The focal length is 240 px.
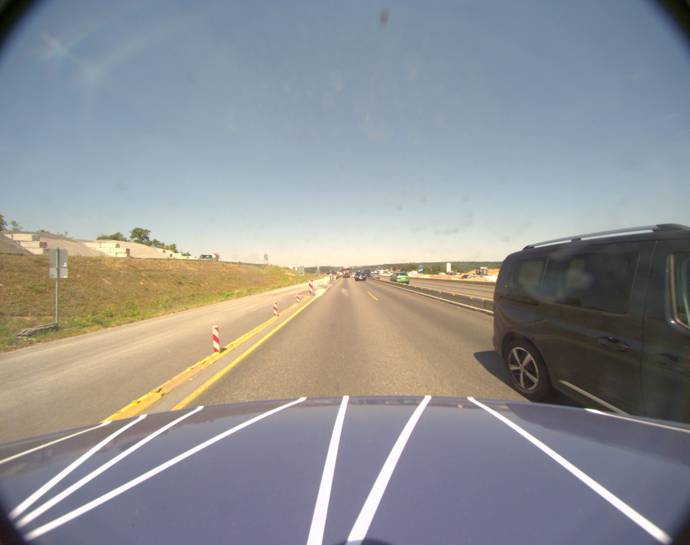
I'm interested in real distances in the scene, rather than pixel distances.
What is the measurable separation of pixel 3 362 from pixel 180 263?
1945cm

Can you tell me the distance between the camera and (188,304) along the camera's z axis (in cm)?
1569

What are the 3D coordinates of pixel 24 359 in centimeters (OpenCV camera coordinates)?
(-718, 189, 541)

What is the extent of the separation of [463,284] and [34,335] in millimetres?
27403

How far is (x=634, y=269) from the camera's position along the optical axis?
255 centimetres

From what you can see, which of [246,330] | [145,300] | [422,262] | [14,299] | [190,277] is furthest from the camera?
[422,262]

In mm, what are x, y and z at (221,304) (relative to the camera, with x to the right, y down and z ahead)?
(-7986, 1850, 15525)

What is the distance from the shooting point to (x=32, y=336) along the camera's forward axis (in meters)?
7.04

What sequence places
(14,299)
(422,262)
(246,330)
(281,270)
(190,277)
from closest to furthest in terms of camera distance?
(246,330), (14,299), (190,277), (422,262), (281,270)

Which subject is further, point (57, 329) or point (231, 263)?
point (231, 263)

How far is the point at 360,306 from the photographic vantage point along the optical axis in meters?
11.9

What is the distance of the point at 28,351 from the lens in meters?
6.37

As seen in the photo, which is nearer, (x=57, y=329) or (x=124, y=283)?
(x=57, y=329)

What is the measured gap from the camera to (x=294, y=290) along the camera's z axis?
2476 centimetres

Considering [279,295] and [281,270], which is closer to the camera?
[279,295]

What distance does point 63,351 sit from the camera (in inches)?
236

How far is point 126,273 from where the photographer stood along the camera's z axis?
15.7 metres

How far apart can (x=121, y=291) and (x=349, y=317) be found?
1345cm

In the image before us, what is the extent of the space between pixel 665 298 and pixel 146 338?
1015cm

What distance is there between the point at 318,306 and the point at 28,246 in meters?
30.2

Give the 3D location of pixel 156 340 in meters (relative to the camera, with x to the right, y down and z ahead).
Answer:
(-5.20, 1.80, 6.65)

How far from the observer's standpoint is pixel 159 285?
1657 cm

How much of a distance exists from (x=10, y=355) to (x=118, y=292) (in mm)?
8248
